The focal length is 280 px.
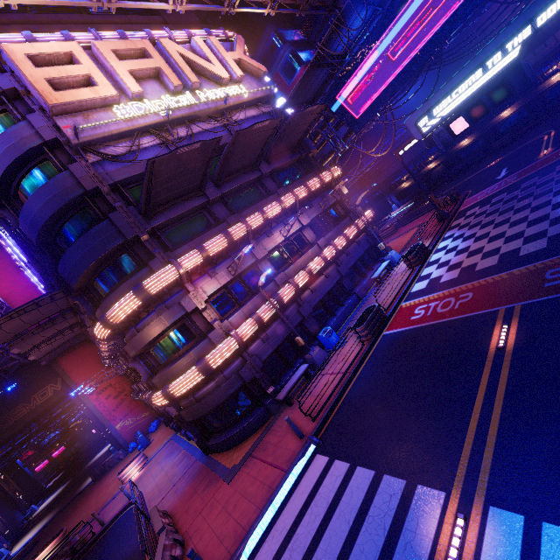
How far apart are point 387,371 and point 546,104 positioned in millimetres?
38568

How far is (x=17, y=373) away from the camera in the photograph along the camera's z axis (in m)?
29.4

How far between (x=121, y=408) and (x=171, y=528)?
2398 centimetres

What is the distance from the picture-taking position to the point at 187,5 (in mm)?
19281

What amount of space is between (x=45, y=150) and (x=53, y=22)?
11.7 m

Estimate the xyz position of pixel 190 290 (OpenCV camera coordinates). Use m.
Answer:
(-4.63, 0.56, 14.45)

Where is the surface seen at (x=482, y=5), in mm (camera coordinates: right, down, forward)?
(13304, -18017, 18391)

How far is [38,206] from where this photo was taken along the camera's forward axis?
44.5 ft

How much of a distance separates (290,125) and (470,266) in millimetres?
13472

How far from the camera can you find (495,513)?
5402 mm

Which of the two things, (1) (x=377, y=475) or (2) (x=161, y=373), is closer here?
(1) (x=377, y=475)

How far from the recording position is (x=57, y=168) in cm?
1406

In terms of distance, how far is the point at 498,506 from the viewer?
546 centimetres

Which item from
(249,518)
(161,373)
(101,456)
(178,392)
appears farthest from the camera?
(101,456)

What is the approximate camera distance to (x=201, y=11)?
247ft

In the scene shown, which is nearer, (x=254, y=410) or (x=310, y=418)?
(x=310, y=418)

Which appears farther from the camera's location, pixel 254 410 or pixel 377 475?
pixel 254 410

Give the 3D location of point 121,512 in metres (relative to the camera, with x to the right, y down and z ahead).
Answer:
(-10.14, 14.83, 17.88)

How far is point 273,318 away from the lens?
1673 centimetres

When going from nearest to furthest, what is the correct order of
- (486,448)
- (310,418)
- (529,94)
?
(486,448) → (310,418) → (529,94)

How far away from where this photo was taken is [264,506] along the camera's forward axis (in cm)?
949

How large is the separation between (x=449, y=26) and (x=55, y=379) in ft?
153

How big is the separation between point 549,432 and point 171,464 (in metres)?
20.4
